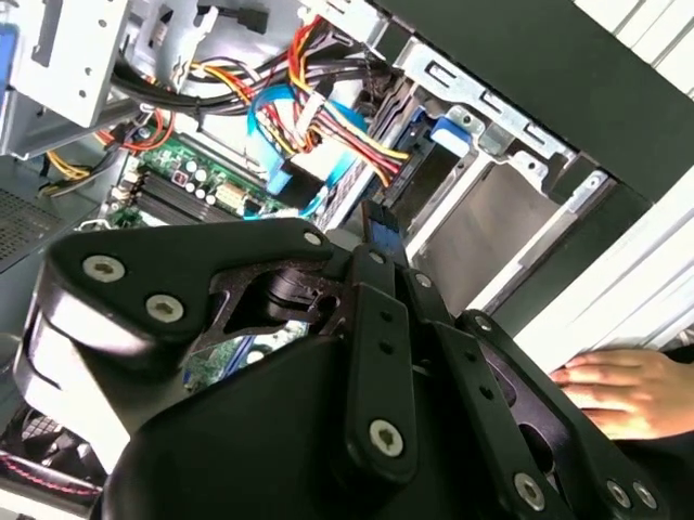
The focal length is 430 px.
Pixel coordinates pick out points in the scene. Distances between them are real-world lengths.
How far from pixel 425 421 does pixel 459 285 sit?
21.0 centimetres

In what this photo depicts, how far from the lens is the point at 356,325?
8.7cm

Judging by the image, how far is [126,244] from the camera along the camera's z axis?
0.079 m

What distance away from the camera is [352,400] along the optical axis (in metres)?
0.068

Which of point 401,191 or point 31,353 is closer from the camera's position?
point 31,353

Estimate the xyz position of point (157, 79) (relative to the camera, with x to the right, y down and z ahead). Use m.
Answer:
(-0.118, -0.112, 0.268)

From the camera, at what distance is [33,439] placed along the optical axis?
33.0cm

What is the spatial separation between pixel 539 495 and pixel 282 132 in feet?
0.799

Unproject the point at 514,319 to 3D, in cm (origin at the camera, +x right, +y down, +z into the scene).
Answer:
(8.1, 2.9, 20.4)

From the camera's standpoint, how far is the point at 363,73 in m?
0.251

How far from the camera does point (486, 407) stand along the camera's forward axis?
8.0 cm

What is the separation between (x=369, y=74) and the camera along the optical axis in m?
0.251

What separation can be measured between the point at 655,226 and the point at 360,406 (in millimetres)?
397

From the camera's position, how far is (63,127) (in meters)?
0.228

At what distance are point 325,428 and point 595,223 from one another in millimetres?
160

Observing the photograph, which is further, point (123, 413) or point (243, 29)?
point (243, 29)

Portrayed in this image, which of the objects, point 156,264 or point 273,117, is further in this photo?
point 273,117

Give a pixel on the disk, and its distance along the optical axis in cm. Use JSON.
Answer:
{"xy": [447, 129], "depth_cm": 17.5}
